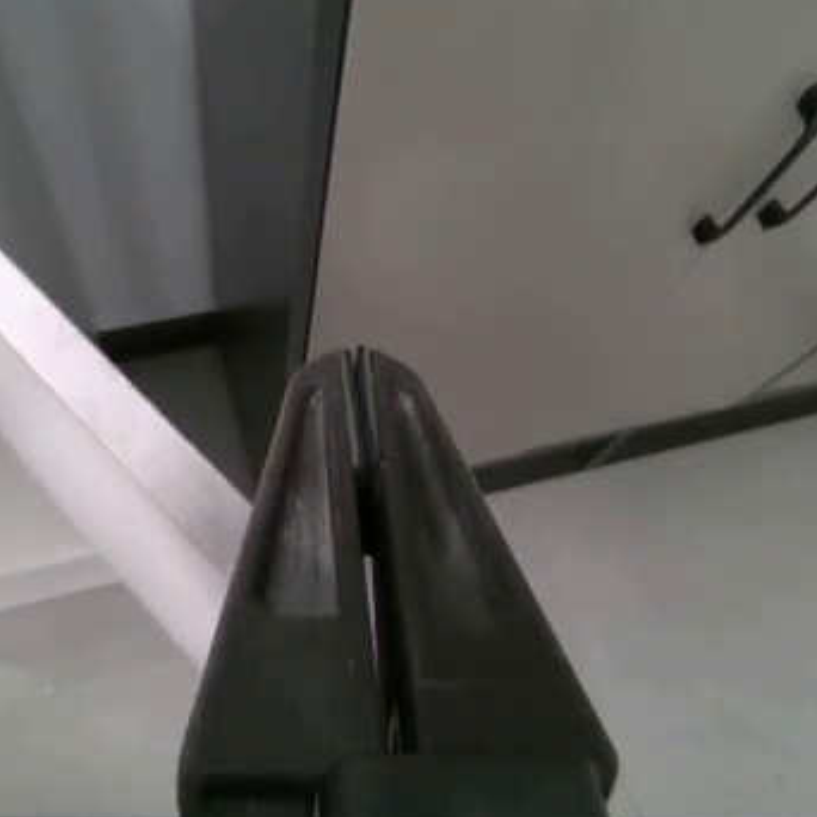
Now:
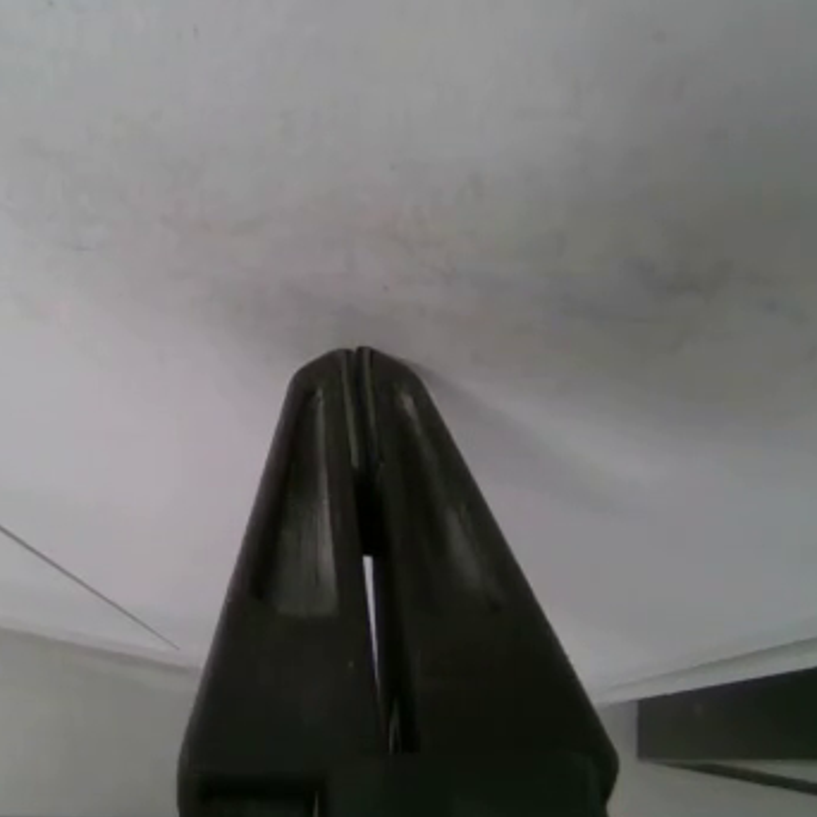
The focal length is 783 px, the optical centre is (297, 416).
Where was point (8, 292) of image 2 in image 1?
out of view
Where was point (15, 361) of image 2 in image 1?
out of view
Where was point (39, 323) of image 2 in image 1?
out of view
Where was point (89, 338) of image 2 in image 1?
out of view
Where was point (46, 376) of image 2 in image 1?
out of view
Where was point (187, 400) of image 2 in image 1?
out of view
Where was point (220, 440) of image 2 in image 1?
out of view
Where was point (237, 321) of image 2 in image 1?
out of view
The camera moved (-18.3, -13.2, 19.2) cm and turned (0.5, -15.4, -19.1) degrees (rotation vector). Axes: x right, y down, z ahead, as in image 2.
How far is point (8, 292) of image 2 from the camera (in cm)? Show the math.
Match in image 1: out of view, so can't triangulate
Depth ~ 16.4 cm
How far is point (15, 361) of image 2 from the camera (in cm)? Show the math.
Match in image 1: out of view, so can't triangulate
Depth ~ 19.6 cm
